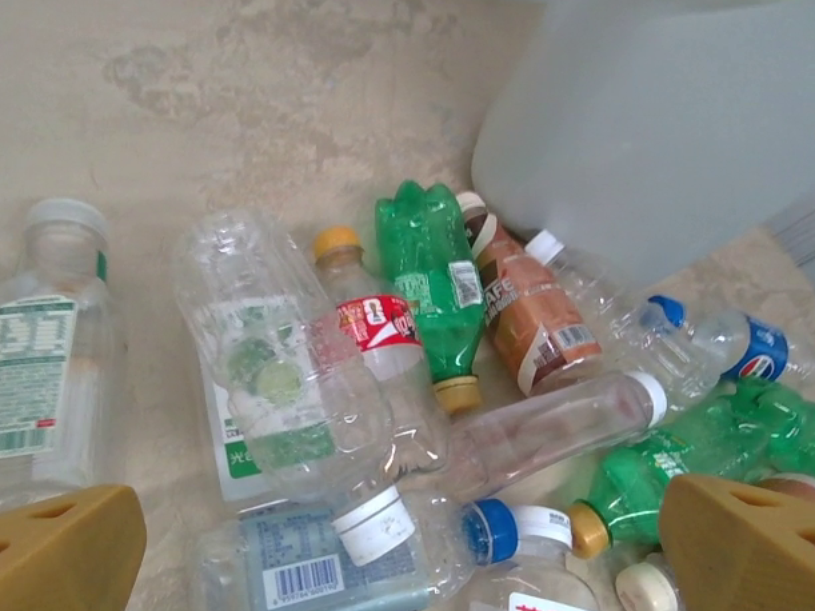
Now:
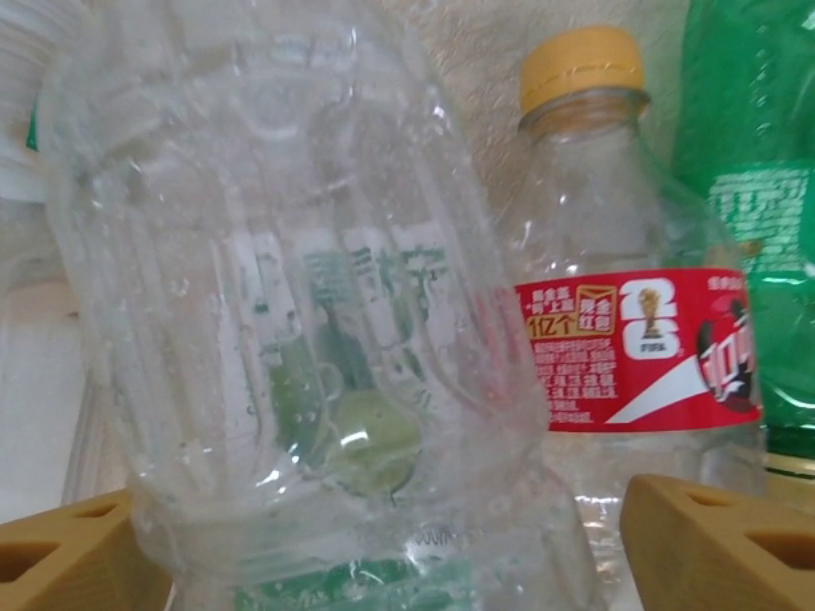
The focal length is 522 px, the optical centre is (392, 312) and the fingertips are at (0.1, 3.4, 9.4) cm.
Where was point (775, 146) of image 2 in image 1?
[412, 265]
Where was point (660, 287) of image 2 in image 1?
[375, 301]
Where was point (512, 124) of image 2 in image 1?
[313, 263]
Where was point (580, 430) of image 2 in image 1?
[359, 351]
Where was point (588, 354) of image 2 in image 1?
[357, 326]
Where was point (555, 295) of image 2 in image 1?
[341, 310]
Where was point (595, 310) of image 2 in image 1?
[356, 311]
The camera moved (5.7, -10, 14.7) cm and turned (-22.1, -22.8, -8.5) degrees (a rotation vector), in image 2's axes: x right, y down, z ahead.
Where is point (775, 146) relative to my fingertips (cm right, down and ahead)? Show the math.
In image 1: (412, 265)
Lens distortion: small
Corrected for the turn = (412, 265) rotated by (22.1, 22.8, 8.5) degrees = (682, 45)
Disparity in y = 45 - 146 = -101 px
Pixels from centre = 45 - 312 = -267 px
Depth = (focal length * move down - pixels from centre * move ahead) / disparity = (522 * (-10) - (-267) * 14.7) / (-101) = (-5220 - (-3924.9)) / (-101) = -1295.1 / (-101) = 12.8 cm
Right of the camera ≈ 9.5 cm
Down from the camera ≈ -4.2 cm
Offset = (right, down, depth) - fingertips = (9.5, -4.2, 12.8) - (0.1, 3.4, 9.4) = (9.4, -7.6, 3.4) cm
Would the fingertips close on that exact spot? no
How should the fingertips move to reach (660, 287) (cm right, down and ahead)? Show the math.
In image 1: (375, 301)
Lens distortion: small
Corrected for the turn = (375, 301) rotated by (22.1, 22.8, 8.5) degrees = (622, 90)
Disparity in y = 90 - 287 = -197 px
Pixels from centre = 90 - 312 = -222 px
Depth = (focal length * move down - pixels from centre * move ahead) / disparity = (522 * (-10) - (-222) * 14.7) / (-197) = (-5220 - (-3263.4)) / (-197) = -1956.6 / (-197) = 9.9 cm
Right of the camera = (x - centre x) * depth / focal length = (660 - 392) * 9.9 / 522 = 5.1 cm
Down from the camera = (y - centre y) * depth / focal length = (287 - 312) * 9.9 / 522 = -0.5 cm
Offset = (right, down, depth) - fingertips = (5.1, -0.5, 9.9) - (0.1, 3.4, 9.4) = (5.0, -3.9, 0.5) cm
Would the fingertips close on that exact spot? no
